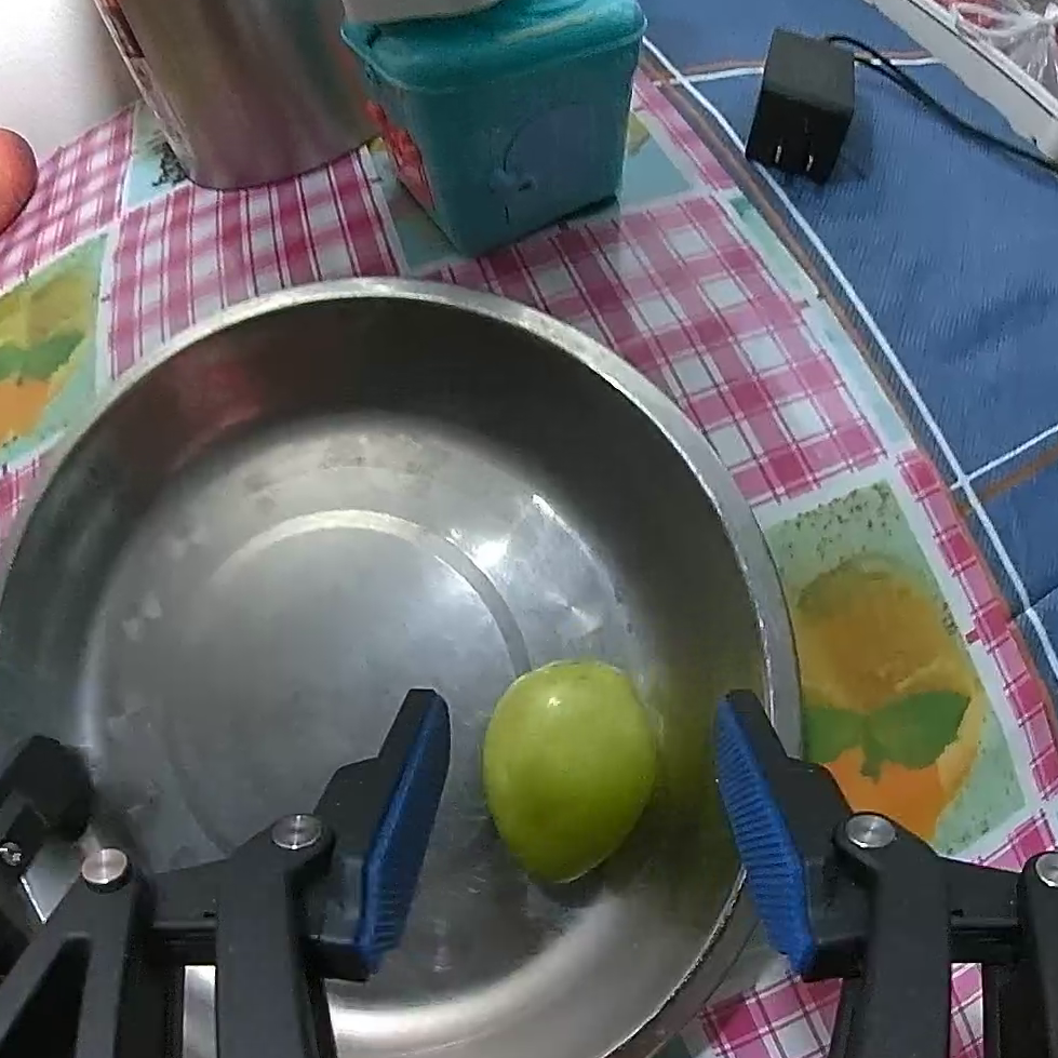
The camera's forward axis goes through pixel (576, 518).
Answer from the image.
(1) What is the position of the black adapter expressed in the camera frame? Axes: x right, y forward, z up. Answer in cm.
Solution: (8.7, 20.5, 16.2)
